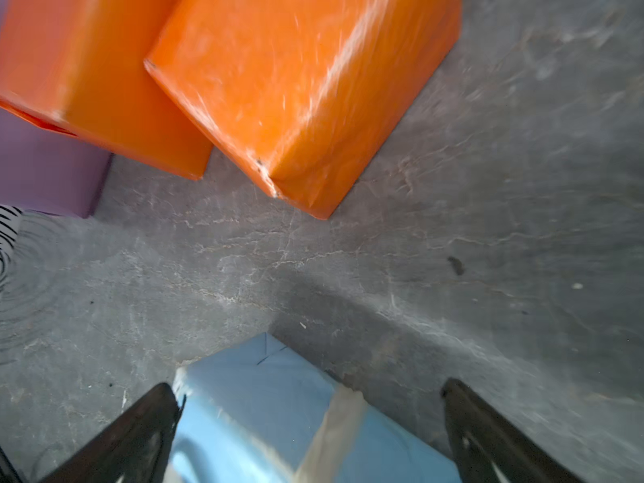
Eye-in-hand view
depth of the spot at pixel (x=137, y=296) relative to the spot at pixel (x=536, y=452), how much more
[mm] 194 mm, approximately.
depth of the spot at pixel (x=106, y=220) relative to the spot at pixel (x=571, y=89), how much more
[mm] 150 mm, approximately.
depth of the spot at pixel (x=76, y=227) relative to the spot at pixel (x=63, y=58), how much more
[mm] 175 mm, approximately.
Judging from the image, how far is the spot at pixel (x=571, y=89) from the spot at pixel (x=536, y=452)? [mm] About 164 mm.
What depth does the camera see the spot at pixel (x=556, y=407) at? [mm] Around 135 mm.
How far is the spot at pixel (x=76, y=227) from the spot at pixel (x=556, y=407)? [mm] Around 466 mm, point to point.
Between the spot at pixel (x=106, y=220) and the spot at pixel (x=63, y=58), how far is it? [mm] Straight line: 197 mm.
